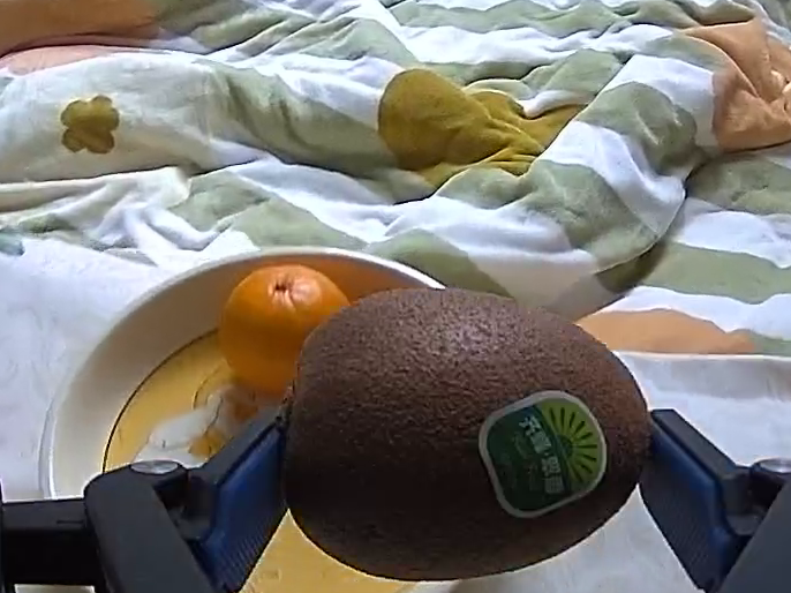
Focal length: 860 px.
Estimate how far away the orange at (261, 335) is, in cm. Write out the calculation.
Physical span ~ 5.7 cm
Opposite edges: (233, 375), (311, 267)
Apparent span = sqrt((311 - 233)**2 + (375 - 267)**2) = 133 px
Distance from the camera = focal length * physical span / apparent span = 860 * 5.7 / 133 = 36.9 cm
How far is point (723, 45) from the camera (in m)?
0.84
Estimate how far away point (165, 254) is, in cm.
69.1
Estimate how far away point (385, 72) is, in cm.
79.5
